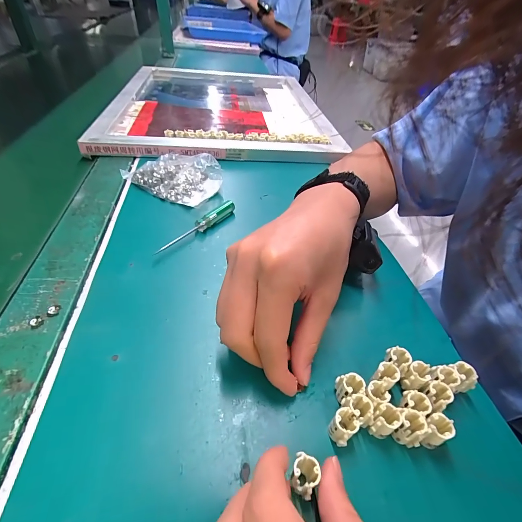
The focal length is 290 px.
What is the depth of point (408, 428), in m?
0.177
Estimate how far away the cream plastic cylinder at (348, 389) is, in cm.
20.0
